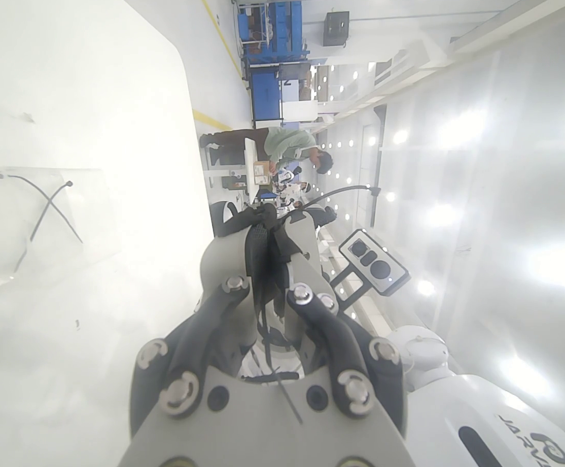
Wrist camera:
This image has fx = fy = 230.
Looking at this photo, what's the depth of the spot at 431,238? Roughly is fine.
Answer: 4.4m
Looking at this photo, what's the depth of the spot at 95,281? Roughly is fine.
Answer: 0.3m
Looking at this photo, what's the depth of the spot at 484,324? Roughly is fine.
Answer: 3.5m
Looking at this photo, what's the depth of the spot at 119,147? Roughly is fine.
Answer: 0.3m
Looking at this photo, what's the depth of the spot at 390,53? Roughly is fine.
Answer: 4.5m
